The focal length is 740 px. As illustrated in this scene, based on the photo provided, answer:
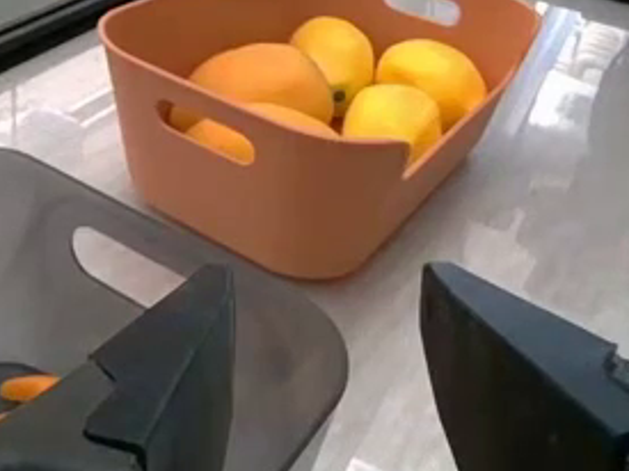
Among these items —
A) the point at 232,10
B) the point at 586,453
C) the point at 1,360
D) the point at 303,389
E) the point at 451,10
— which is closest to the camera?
the point at 586,453

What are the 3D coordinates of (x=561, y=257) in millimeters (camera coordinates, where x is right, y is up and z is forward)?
(113, -9, 352)

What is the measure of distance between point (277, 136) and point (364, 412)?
0.331ft

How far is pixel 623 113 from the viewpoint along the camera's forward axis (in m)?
0.479

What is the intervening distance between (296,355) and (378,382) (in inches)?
3.83

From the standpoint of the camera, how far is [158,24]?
0.333 metres

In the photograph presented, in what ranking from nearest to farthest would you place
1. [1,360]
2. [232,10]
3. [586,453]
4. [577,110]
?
[586,453] → [1,360] → [232,10] → [577,110]

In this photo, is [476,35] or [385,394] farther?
[476,35]

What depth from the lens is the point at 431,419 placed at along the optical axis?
0.268m

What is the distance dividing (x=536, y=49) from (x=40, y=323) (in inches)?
16.79

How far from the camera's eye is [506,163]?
41.1 centimetres

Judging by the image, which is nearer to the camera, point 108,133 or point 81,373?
point 81,373

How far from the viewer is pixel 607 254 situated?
35.8 cm

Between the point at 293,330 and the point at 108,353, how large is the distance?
0.111 meters

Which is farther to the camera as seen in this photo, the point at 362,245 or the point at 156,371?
the point at 362,245

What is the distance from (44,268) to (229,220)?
87 mm

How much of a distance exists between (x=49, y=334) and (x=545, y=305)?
0.202 m

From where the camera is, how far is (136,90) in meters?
0.285

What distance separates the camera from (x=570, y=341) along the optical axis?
0.081 metres

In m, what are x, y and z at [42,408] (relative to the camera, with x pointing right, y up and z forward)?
(-0.024, -0.015, 0.064)

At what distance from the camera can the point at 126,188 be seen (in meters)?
0.347

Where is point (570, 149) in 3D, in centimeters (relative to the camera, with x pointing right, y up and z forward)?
(14.5, 5.0, 43.2)

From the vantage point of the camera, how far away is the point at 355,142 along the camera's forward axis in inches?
9.82
